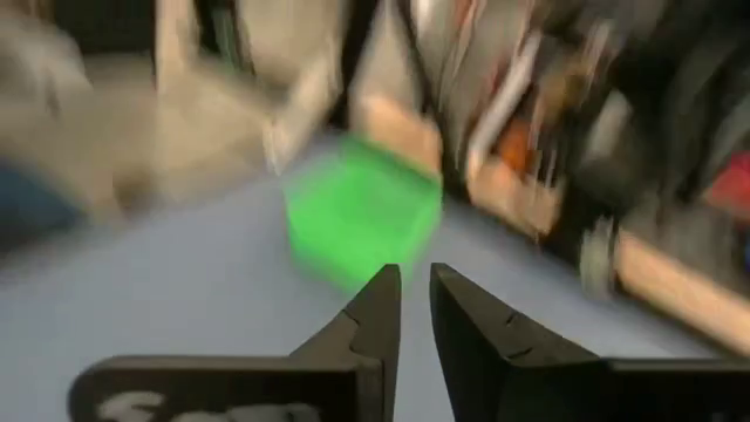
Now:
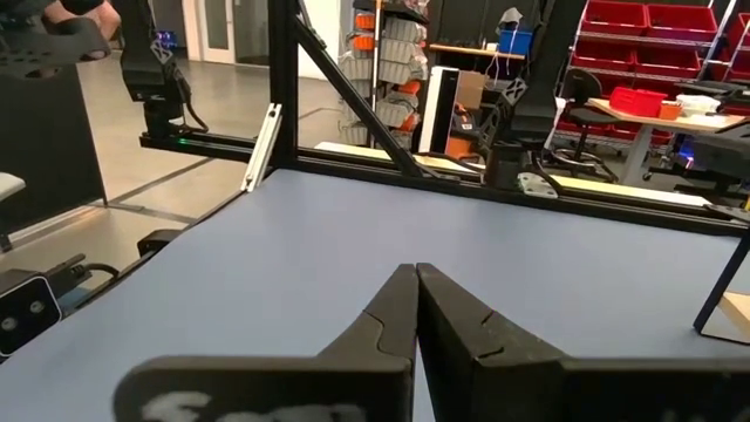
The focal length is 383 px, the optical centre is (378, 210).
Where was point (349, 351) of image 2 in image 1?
on the gripper
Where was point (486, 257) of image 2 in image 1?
hidden
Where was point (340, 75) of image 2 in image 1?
[423, 45]
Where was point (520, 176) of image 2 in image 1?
[585, 236]
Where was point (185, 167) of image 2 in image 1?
hidden
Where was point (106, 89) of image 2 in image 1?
out of view
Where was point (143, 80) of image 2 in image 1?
out of view
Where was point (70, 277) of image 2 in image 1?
out of view
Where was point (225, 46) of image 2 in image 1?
out of view
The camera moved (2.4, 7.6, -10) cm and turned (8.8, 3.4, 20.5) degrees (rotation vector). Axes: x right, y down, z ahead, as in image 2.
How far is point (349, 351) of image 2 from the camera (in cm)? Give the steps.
In image 1: it moves with the camera, so can't triangulate
Depth ≈ 5.9 cm
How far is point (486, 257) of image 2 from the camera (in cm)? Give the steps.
In image 1: hidden, so can't triangulate
Depth ≈ 43.6 cm
